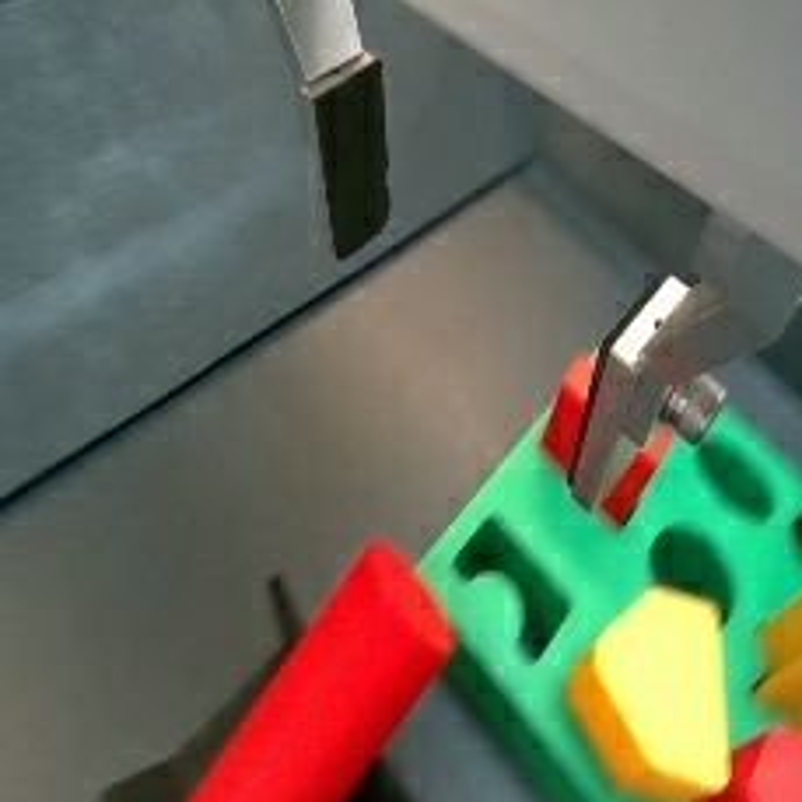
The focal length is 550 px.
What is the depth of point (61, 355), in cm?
35.2
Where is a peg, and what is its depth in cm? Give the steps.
Location: (316, 712)
Edges: (253, 707), (359, 782)
Size in pixels = sqrt((359 - 253)**2 + (782 - 707)**2) = 130 px
Real size ~ 5.0 cm
Depth = focal length * real size / size in pixels = 550 * 5.0 / 130 = 21.2 cm
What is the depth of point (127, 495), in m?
0.36
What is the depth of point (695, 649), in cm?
25.1
